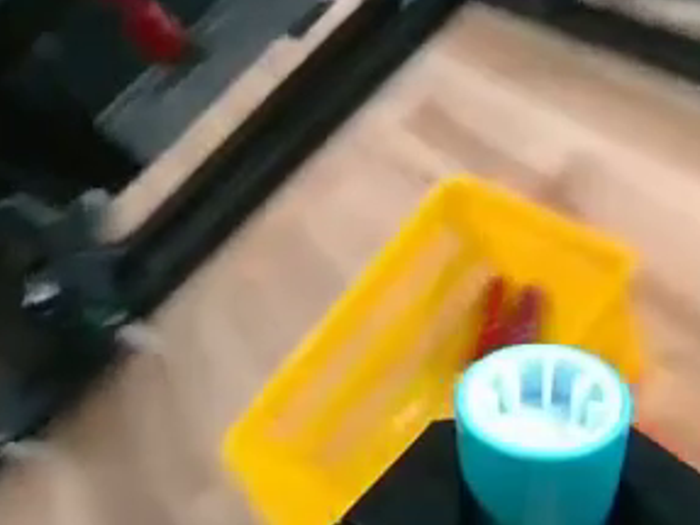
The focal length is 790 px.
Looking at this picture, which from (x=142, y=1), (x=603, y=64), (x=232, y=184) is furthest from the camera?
(x=142, y=1)

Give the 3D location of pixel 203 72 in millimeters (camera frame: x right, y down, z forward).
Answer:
(-550, -731, 3196)

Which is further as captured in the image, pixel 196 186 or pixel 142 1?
pixel 142 1

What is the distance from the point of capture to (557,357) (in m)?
0.085

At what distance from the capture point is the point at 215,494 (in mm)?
405

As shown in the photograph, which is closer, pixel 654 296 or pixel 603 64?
pixel 654 296

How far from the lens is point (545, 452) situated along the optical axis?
0.242 ft

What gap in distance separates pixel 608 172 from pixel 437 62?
19.1cm

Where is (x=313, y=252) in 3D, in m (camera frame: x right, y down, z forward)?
(-0.020, -0.005, 0.480)

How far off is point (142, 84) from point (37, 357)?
9.638 feet

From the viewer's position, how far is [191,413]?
45.8 cm

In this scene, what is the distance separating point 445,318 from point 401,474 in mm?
272

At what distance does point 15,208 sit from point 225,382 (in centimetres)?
23.5

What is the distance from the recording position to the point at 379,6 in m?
0.579

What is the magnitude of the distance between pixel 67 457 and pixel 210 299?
0.132 metres

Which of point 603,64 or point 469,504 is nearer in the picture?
point 469,504

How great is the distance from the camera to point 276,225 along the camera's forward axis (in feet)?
1.723

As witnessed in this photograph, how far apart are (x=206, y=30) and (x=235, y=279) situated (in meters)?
3.110

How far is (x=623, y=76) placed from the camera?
40.0cm

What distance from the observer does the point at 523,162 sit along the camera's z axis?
16.10 inches

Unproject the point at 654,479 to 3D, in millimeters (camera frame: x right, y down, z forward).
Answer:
(32, 23, 79)

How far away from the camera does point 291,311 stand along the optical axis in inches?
18.04

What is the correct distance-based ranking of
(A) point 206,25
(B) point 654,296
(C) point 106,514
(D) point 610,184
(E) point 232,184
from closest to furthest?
(B) point 654,296, (D) point 610,184, (C) point 106,514, (E) point 232,184, (A) point 206,25
